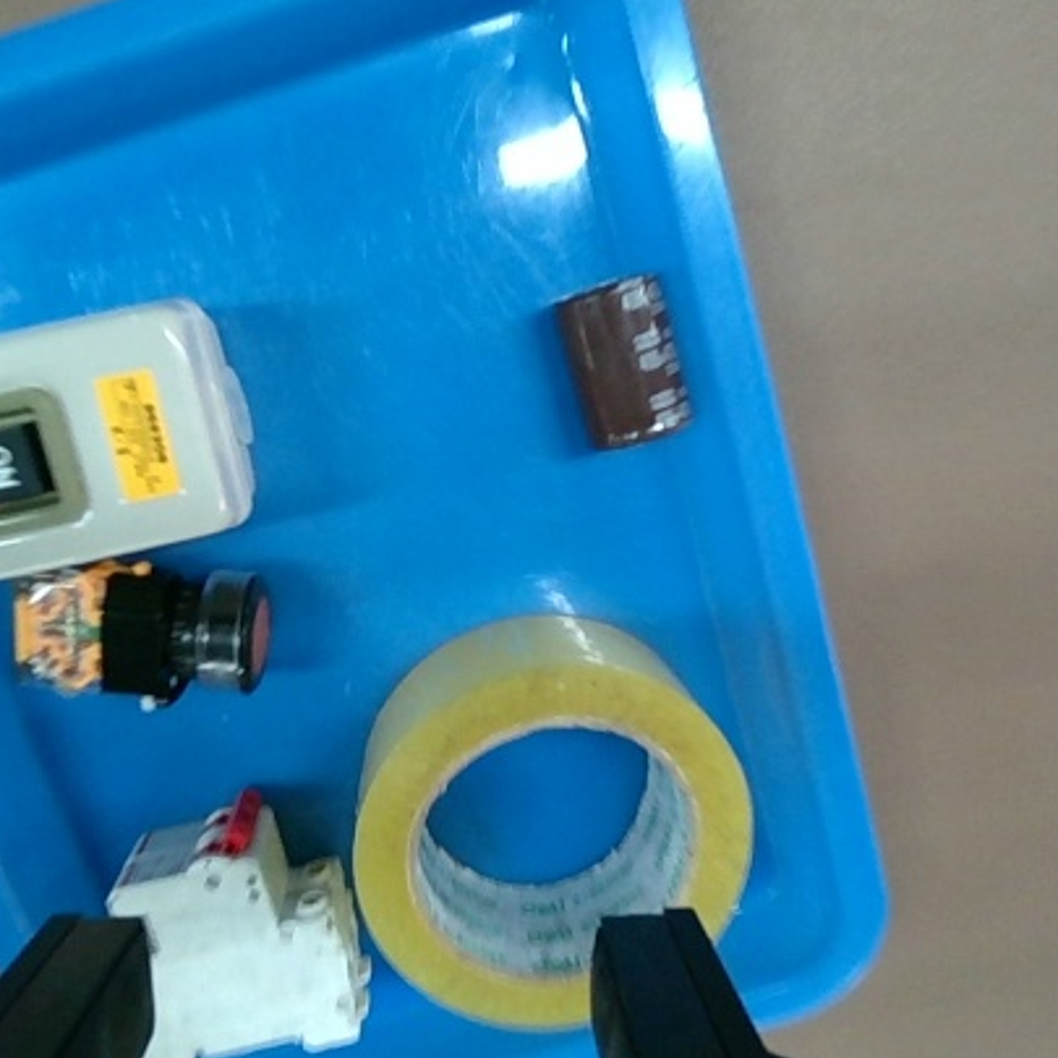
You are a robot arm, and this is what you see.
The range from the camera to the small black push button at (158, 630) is 279 mm.
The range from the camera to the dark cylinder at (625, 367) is 268 mm.
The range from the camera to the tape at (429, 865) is 309 mm.
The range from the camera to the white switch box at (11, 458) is 241 mm.
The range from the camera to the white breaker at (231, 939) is 296 mm.
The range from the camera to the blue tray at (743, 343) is 265 mm.
